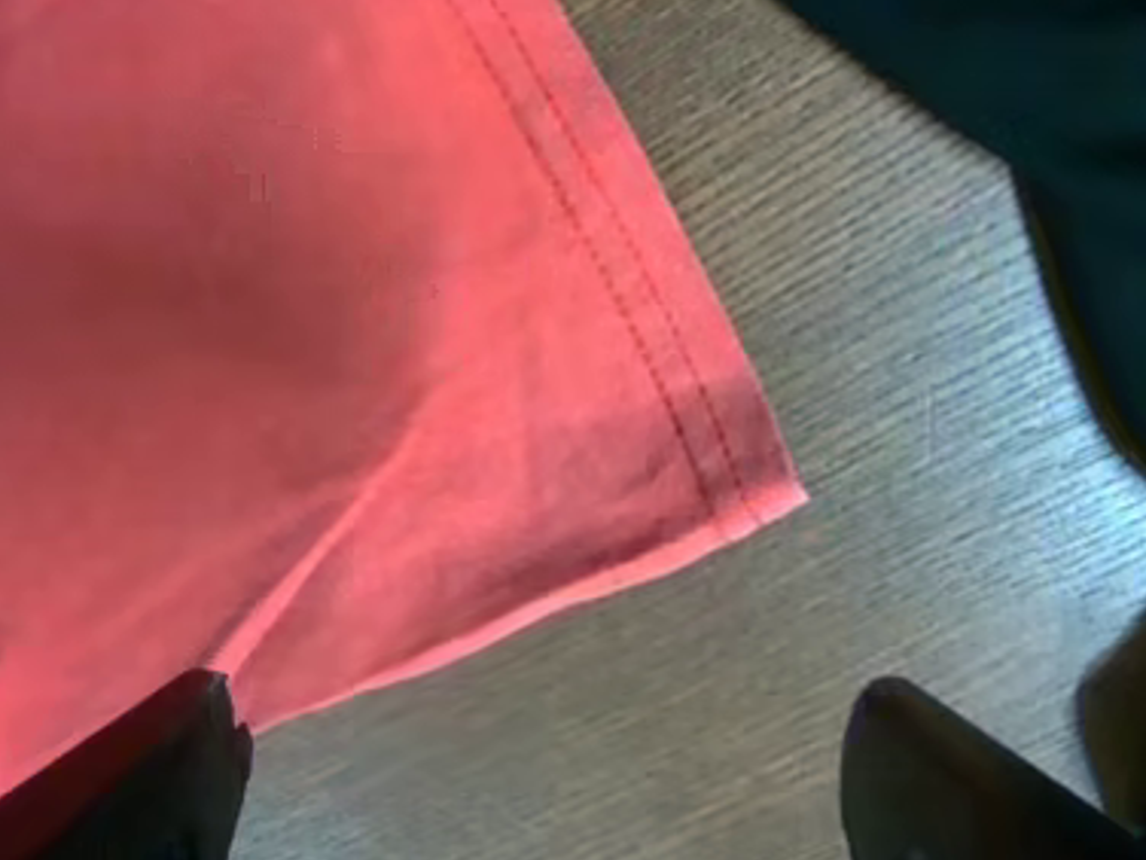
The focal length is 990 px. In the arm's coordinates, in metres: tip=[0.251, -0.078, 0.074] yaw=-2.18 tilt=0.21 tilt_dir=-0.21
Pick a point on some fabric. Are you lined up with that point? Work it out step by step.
Fabric: at (153, 333)
Going straight down, the gripper lands at: (580, 456)
Gap right in the image ≈ -0.077 m
Gap up in the image ≈ 0.021 m
Image right, in the arm's axes = (cos(yaw), sin(yaw)) = (cos(-2.18), sin(-2.18)) = (-0.572, -0.820)
Image up, in the arm's axes = (-sin(yaw), cos(yaw)) = (0.820, -0.572)
Move = gap right × image right + gap up × image up = -0.077 × (-0.572, -0.820) + 0.021 × (0.820, -0.572) = (0.061, 0.051) m
Target = tip + move = (0.251, -0.078) + (0.061, 0.051) = (0.312, -0.027) m
Distance to move = √(0.061² + 0.051²) = 0.080 m
Lined up (within 0.02 m)? 0.080 ≥ 0.02, so no
